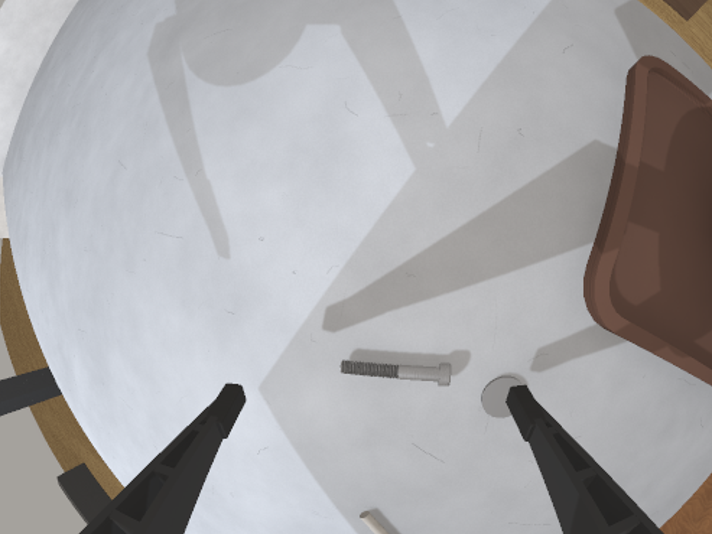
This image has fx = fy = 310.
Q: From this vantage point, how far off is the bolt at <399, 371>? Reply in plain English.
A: In this image, the depth of the bolt at <399, 371> is roughly 4.4 in.
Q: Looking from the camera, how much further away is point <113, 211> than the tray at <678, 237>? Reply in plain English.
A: The difference in camera distance, point <113, 211> minus the tray at <678, 237>, is 3.4 in.
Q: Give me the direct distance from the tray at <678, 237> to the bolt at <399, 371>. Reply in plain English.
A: Straight-line distance, the tray at <678, 237> to the bolt at <399, 371>: 5.6 in.
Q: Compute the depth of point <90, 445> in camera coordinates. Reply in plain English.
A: Point <90, 445> appears at a camera distance of 58.0 in.
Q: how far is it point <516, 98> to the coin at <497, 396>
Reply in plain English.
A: In the real scene, point <516, 98> and the coin at <497, 396> are separated by 4.9 in, point to point.
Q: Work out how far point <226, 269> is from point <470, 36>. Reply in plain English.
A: Measured point to point, point <226, 269> and point <470, 36> are 6.3 in apart.
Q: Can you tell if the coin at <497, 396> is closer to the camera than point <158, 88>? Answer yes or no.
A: Yes.
